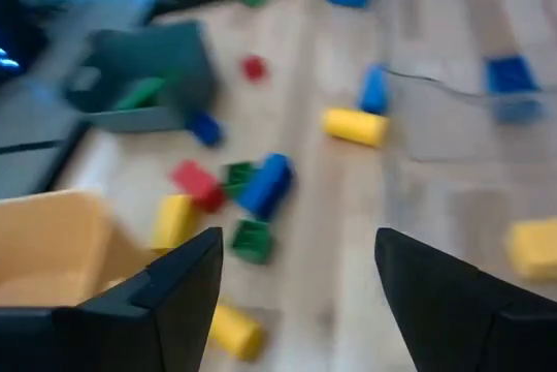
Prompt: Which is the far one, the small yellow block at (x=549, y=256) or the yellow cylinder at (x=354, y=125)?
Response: The yellow cylinder

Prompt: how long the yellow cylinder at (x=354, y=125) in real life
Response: 6.4cm

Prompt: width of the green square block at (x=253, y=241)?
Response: 3.5cm

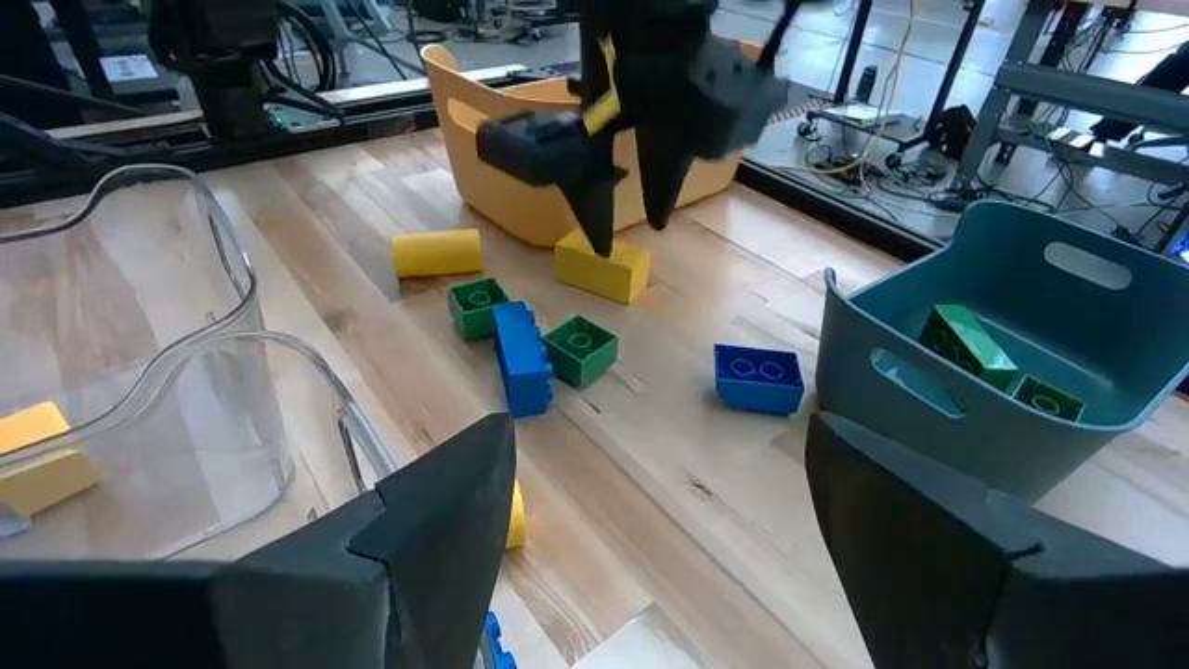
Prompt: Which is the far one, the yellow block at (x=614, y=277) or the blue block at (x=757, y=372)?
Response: The yellow block

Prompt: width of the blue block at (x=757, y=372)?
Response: 4.7cm

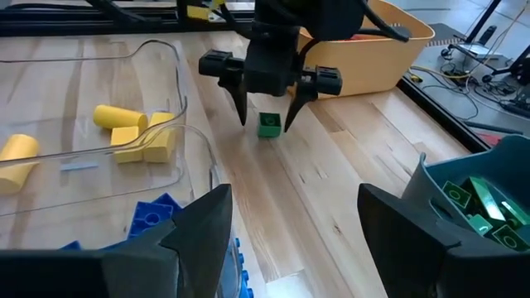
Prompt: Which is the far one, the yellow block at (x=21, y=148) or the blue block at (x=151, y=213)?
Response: The yellow block

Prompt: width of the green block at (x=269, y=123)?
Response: 3.3cm

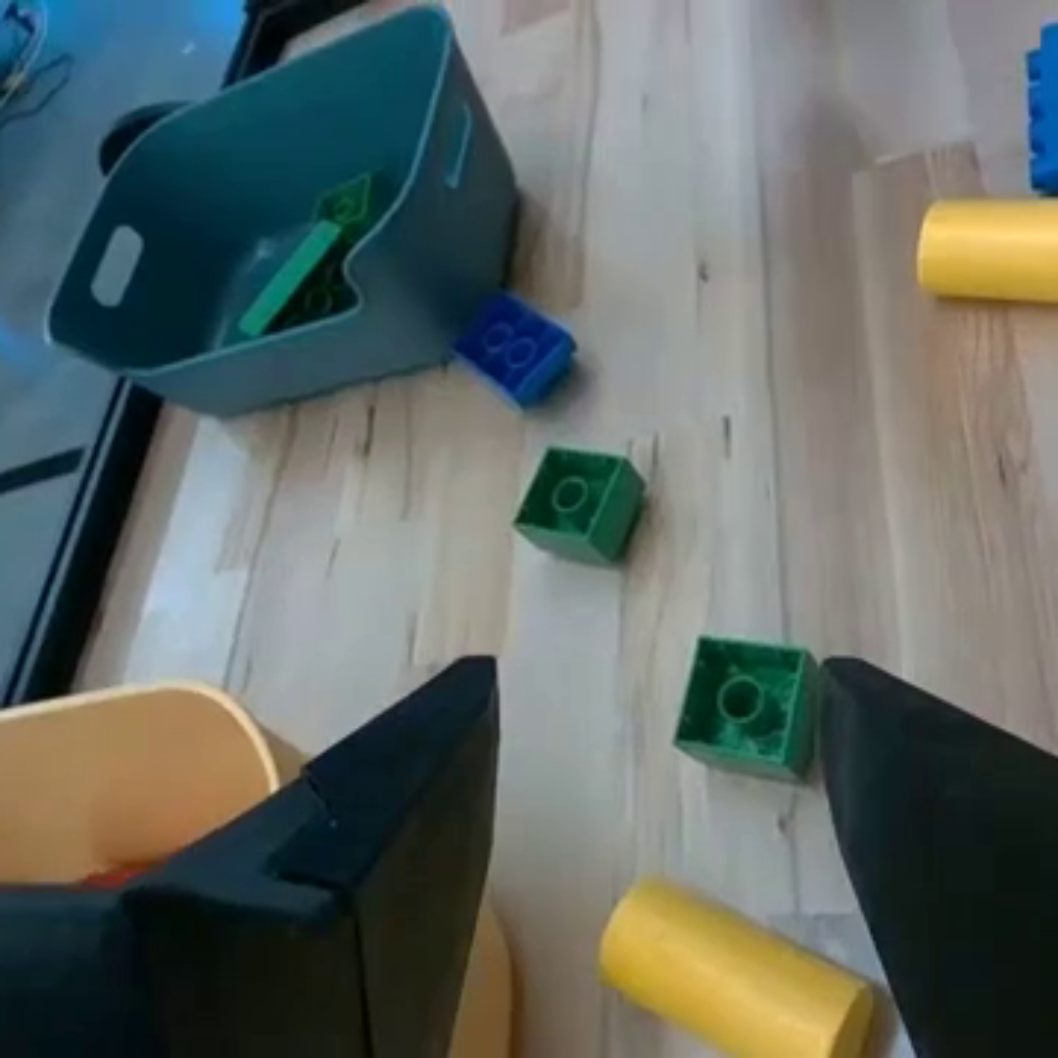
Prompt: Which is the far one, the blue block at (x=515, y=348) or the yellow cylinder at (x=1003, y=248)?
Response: The blue block

